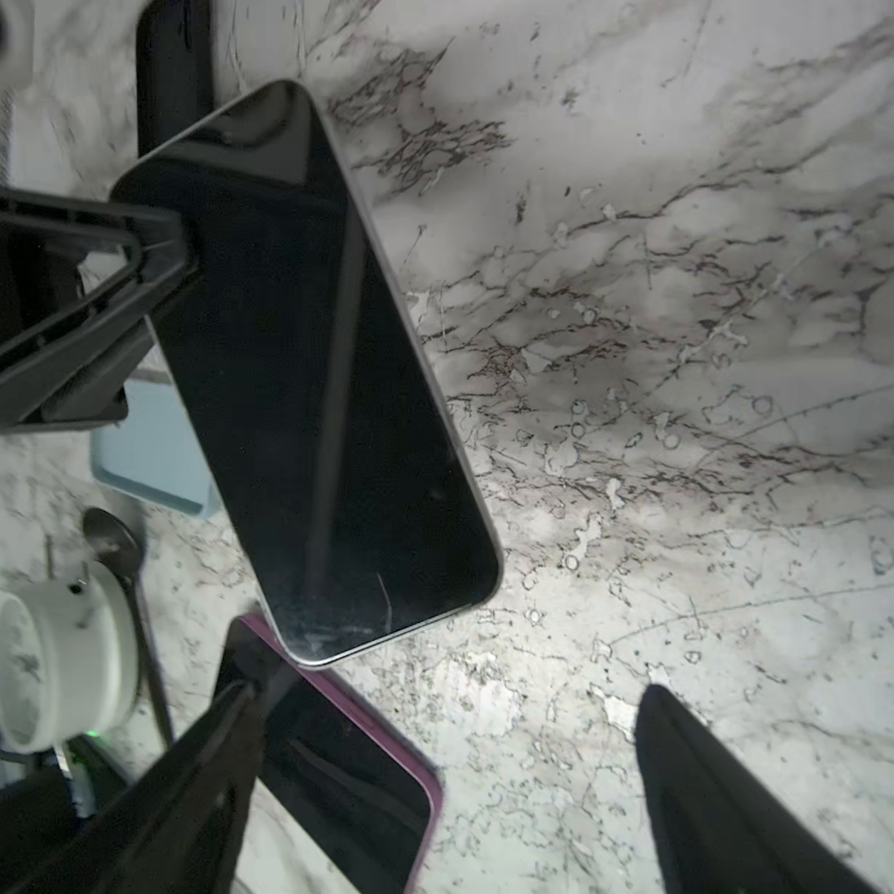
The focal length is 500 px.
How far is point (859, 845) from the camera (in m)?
0.15
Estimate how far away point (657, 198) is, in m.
0.18
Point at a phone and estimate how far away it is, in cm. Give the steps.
Location: (319, 371)
Edge pixels: (199, 124), (407, 632)
Size in pixels = sqrt((407 - 199)**2 + (632 - 124)**2) = 549 px
True size ~ 14.6 cm
Distance = focal length * true size / size in pixels = 500 * 14.6 / 549 = 13.3 cm
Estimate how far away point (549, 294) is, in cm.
19.7
